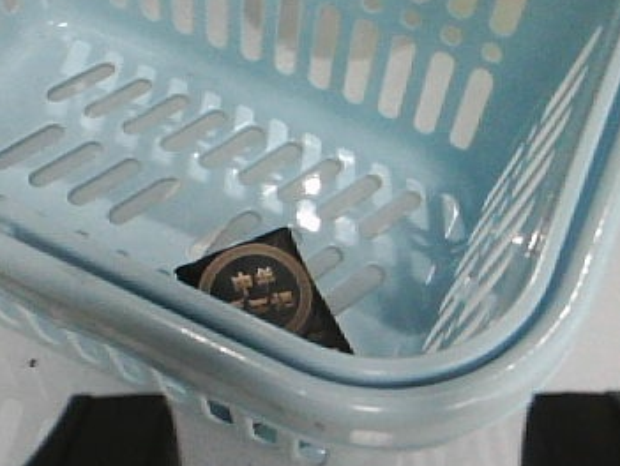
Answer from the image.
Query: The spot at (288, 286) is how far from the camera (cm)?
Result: 37.1 cm
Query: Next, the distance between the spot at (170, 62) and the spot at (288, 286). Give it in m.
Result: 0.157 m
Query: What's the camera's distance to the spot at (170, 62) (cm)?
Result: 45.9 cm
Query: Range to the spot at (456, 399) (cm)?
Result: 19.2 cm
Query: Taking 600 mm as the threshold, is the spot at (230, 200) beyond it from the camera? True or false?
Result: False
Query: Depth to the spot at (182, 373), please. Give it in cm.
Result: 20.2 cm
